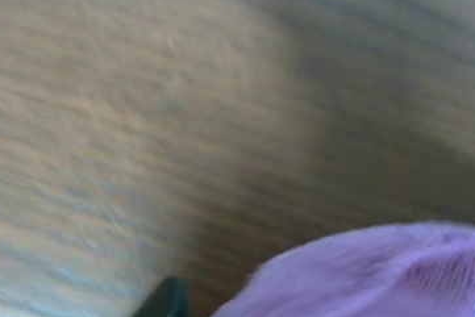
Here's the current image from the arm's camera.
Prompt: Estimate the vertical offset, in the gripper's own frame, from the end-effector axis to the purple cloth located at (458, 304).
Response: down 2.9 cm

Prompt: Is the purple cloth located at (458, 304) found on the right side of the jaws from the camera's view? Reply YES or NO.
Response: YES

